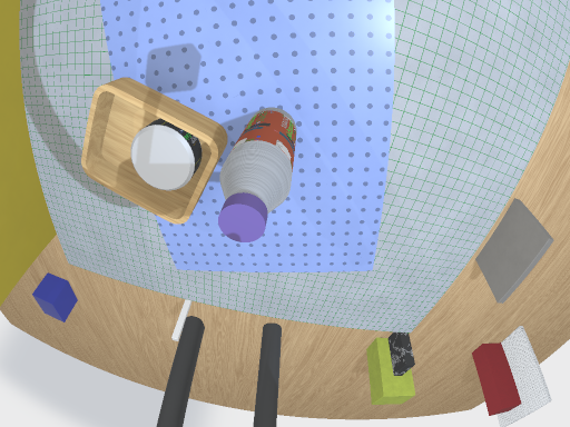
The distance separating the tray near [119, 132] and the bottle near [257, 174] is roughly 25 centimetres.
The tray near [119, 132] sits 32 centimetres from the camera.
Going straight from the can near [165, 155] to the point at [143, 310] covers 236 centimetres.
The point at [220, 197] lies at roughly 38 centimetres from the camera.
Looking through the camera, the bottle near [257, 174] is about 19 centimetres away.
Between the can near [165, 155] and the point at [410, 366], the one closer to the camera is the can near [165, 155].
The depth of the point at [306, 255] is 43 centimetres.
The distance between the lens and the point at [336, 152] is 33 centimetres.
